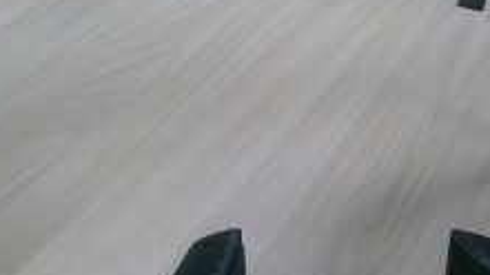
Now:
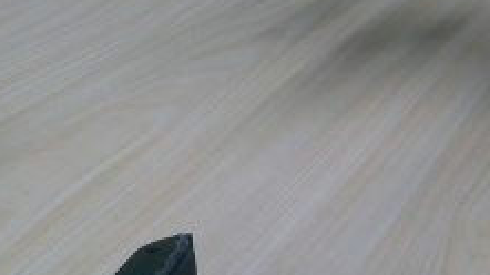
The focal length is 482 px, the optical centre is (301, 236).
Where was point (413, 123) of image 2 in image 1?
[306, 128]
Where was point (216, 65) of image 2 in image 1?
[113, 87]
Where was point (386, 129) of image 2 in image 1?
[280, 137]
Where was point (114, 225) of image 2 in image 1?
[4, 254]
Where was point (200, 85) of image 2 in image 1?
[97, 108]
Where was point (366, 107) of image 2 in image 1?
[262, 117]
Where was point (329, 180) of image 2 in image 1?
[221, 191]
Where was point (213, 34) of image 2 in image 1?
[112, 56]
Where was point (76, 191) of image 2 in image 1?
out of view
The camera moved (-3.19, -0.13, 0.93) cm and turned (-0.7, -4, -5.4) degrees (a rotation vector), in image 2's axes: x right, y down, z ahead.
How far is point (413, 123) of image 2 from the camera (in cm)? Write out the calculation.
Same point in image 1: (306, 128)
Lens distortion: small
With the camera's turn undone = (306, 128) rotated by (0.7, 4, 5.4) degrees = (350, 124)
Parallax in x = 350 - 413 = -63 px
Pixels from centre = 350 - 301 = 49 px
Depth = (focal length × move right - pixels from centre × move ahead) / parallax = (482 × (-3.19) - 49 × 0.93) / (-63) = (-1537.58 - 45.57) / (-63) = -1583.15 / (-63) = 25.1 cm
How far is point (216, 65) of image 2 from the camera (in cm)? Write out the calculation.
Same point in image 1: (113, 87)
Lens distortion: small
With the camera's turn undone = (113, 87) rotated by (0.7, 4, 5.4) degrees = (165, 69)
Parallax in x = 165 - 216 = -51 px
Pixels from centre = 165 - 301 = -136 px
Depth = (focal length × move right - pixels from centre × move ahead) / parallax = (482 × (-3.19) - (-136) × 0.93) / (-51) = (-1537.58 - (-126.48)) / (-51) = -1411.1 / (-51) = 27.7 cm
